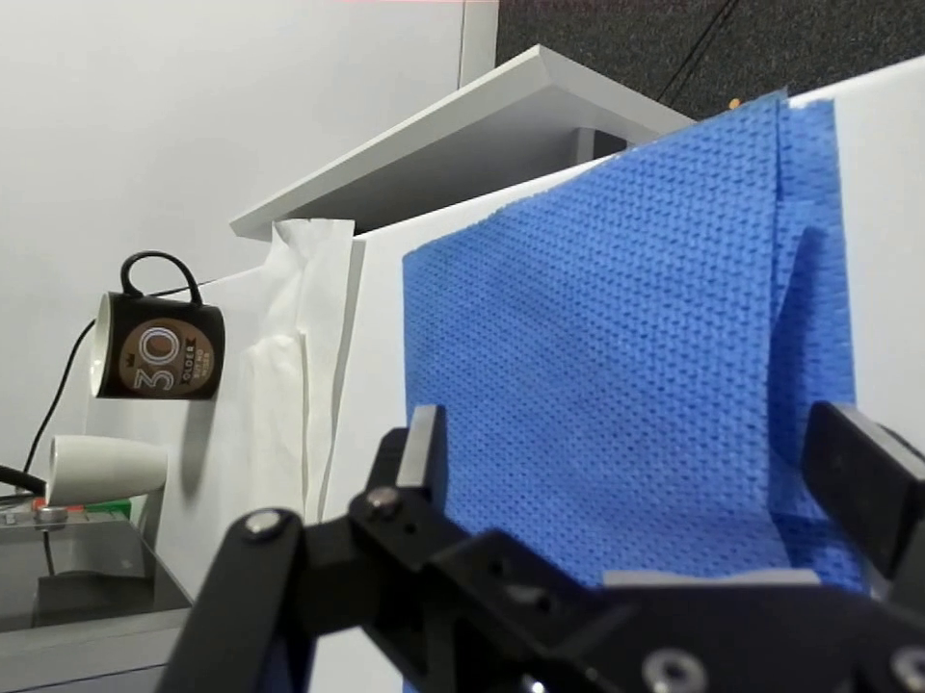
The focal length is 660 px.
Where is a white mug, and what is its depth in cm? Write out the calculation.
Location: (102, 468)
Edges: (106, 437), (106, 500)
Apparent size = 500 - 437 = 63 px
Physical size ≈ 6.4 cm
Distance = focal length * physical size / apparent size = 660 * 6.4 / 63 = 67.0 cm
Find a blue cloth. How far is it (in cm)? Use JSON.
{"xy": [629, 311], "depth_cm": 19.3}
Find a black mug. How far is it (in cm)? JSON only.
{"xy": [158, 338], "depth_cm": 53.8}
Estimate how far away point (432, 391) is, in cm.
28.6
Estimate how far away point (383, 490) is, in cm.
11.7
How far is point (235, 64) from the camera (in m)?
1.45
